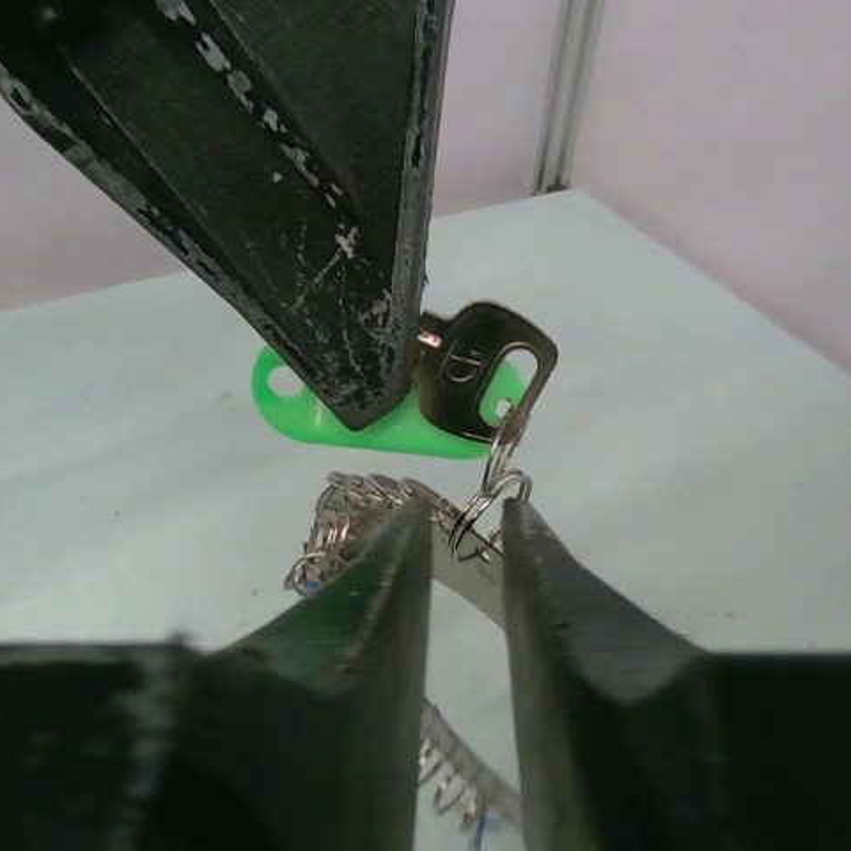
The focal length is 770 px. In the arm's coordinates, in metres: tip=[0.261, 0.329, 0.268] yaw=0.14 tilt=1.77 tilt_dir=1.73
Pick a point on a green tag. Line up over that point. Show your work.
Green tag: pixel (298, 415)
Where the gripper would land: (466, 516)
Error right in the image ≈ -0.031 m
Error up in the image ≈ -0.002 m
Image right, in the arm's axes = (cos(yaw), sin(yaw)) = (cos(0.14), sin(0.14)) = (0.990, 0.140)
Image up, in the arm's axes = (-sin(yaw), cos(yaw)) = (-0.140, 0.990)
Move = error right × image right + error up × image up = -0.031 × (0.990, 0.140) + (-0.002) × (-0.140, 0.990) = (-0.030, -0.006) m
Target = tip + move = (0.261, 0.329) + (-0.030, -0.006) = (0.231, 0.323) m
Length of the move = √((-0.030)² + (-0.006)²) = 0.031 m
Already lined up (within 0.02 m)? 0.031 ≥ 0.02, so no
